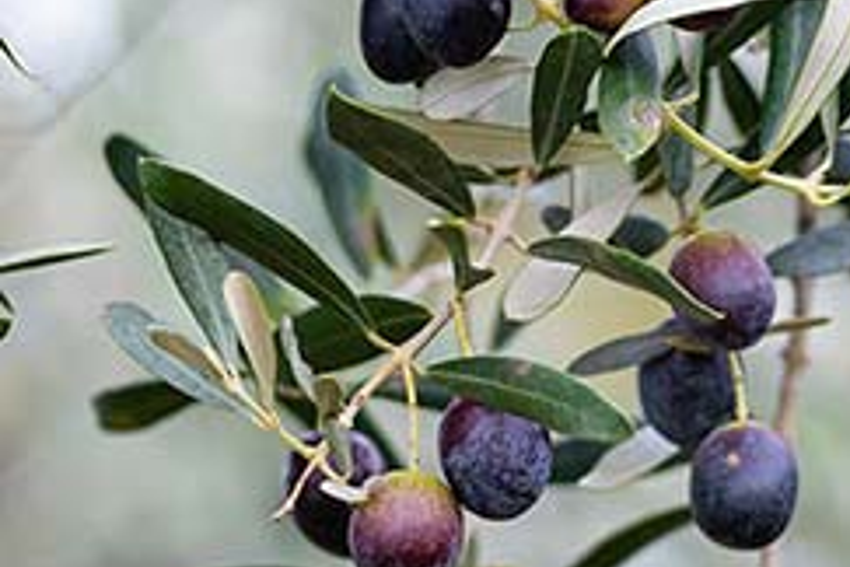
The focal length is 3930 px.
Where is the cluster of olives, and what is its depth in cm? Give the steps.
Position in the image: (711, 397)
Edge pixels: (704, 232), (739, 547)
Apparent size = √((739 - 704)² + (547 - 232)²) = 317 px
Actual size ≈ 5.3 cm
Distance from the camera = focal length · actual size / apparent size = 3930 · 5.3 / 317 = 65.7 cm
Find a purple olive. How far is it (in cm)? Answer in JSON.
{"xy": [407, 533], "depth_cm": 59.9}
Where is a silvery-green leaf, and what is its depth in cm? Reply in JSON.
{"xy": [848, 8], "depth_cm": 63.4}
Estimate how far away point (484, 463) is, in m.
0.604
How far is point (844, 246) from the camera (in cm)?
69.4
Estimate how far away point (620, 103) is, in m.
0.597
